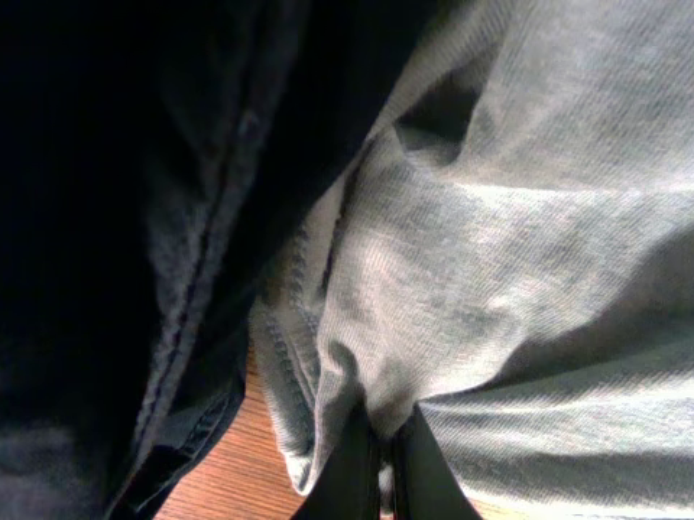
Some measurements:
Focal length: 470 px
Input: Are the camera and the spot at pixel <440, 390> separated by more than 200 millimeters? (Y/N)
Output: N
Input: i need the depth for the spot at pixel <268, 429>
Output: Approximately 107 millimeters
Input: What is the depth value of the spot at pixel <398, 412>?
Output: Approximately 86 millimeters
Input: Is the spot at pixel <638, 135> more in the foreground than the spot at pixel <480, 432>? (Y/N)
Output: Y
